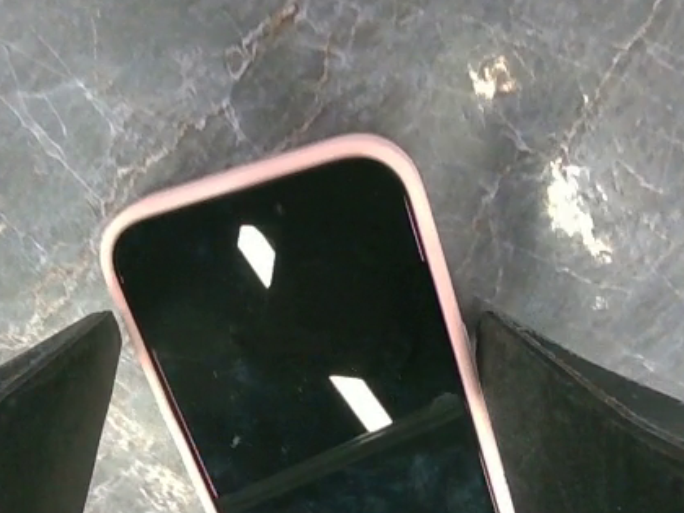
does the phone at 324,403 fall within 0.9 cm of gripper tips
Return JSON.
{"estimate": false}

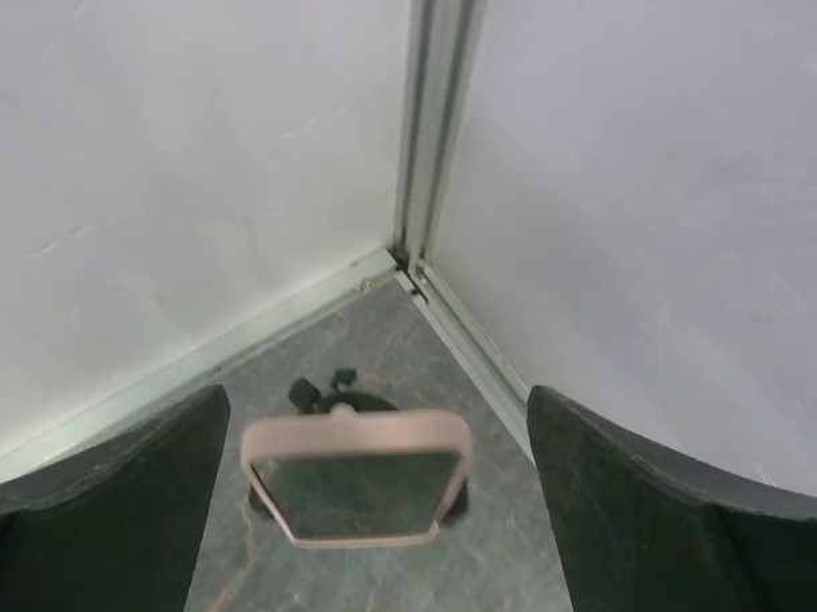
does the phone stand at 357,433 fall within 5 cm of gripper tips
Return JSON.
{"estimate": true}

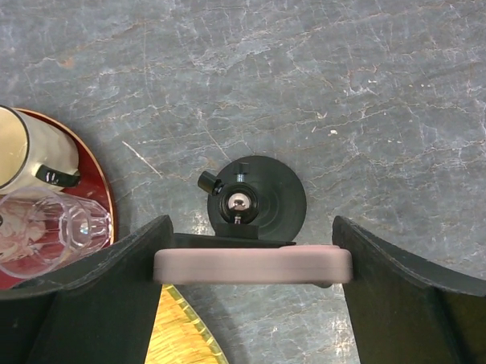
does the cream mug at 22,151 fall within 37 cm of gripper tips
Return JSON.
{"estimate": true}

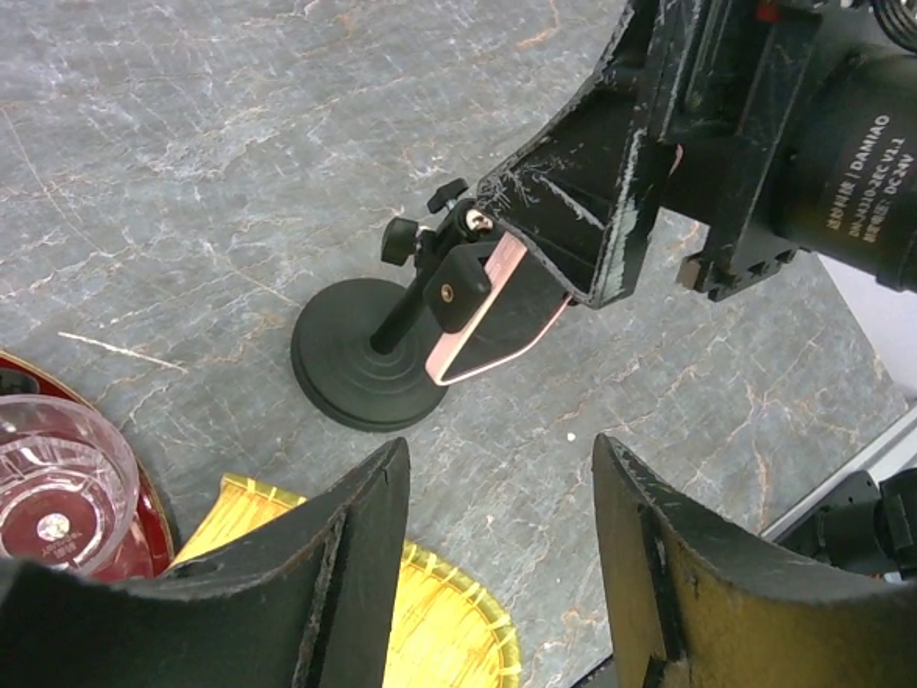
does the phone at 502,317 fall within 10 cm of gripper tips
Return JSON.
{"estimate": false}

